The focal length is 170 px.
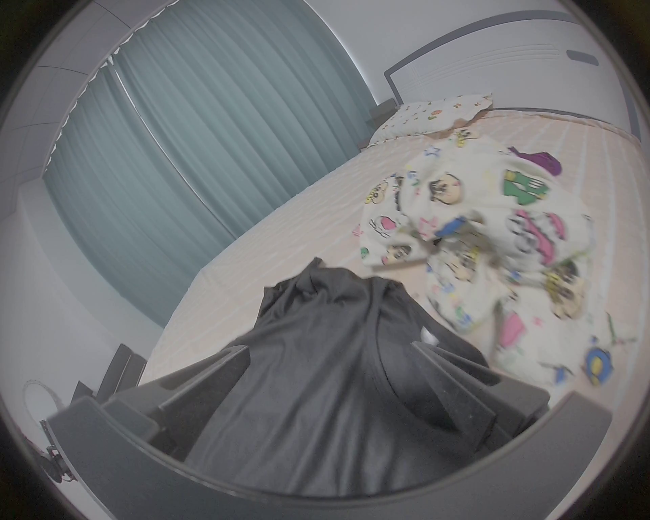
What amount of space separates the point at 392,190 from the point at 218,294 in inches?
23.61

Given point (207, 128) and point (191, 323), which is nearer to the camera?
point (191, 323)

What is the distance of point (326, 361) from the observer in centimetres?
17.3

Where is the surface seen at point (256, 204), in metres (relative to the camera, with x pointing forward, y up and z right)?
(1.347, 0.463, -0.561)

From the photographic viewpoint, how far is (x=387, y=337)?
0.523ft

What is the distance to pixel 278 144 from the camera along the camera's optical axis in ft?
3.879

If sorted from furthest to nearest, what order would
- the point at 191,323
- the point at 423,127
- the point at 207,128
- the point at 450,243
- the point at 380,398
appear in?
the point at 207,128, the point at 423,127, the point at 191,323, the point at 450,243, the point at 380,398

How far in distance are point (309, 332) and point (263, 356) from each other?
78 mm

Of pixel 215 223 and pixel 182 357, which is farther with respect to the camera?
pixel 215 223

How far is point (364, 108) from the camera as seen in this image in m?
1.222

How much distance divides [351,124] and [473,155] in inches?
61.49

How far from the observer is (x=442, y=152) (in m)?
0.159

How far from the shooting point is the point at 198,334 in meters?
0.408

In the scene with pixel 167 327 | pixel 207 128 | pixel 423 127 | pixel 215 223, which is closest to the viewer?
pixel 423 127

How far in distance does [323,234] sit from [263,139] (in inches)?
47.52

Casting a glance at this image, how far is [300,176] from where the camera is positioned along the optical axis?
4.415 ft

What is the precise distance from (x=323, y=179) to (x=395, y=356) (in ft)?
3.396

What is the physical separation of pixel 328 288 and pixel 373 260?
0.232 ft

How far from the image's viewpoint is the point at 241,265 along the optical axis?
24.47 inches

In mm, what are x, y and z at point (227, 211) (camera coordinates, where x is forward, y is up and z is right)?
(1302, 409, -800)

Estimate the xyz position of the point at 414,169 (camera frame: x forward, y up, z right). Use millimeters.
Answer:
(158, 95, 94)

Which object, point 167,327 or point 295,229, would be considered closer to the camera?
point 295,229

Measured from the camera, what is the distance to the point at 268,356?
0.216 m
